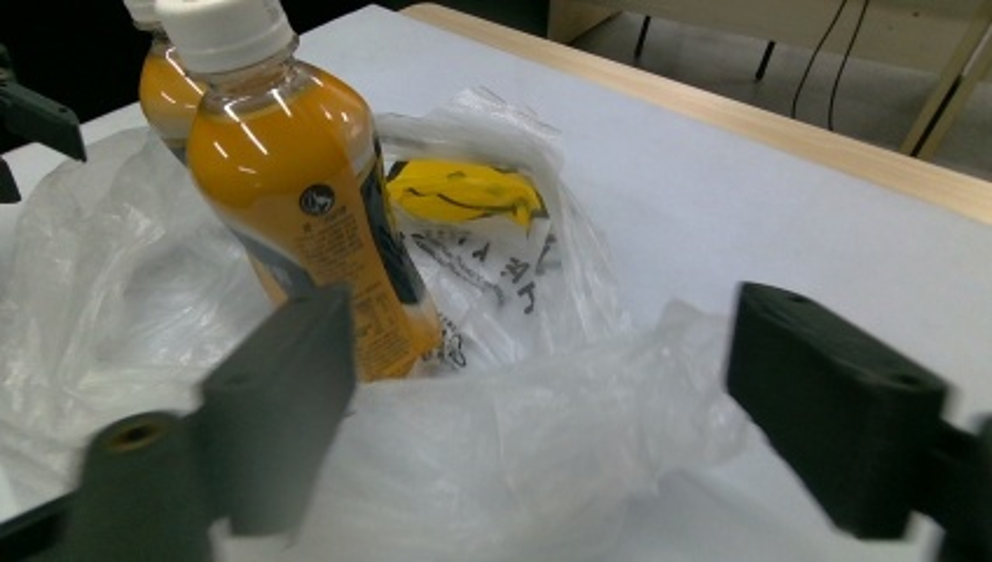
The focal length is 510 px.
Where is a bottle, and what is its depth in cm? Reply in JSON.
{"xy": [284, 155], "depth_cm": 14.5}
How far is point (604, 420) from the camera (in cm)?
20.1
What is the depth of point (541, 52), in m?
0.486
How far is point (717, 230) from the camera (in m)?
0.279
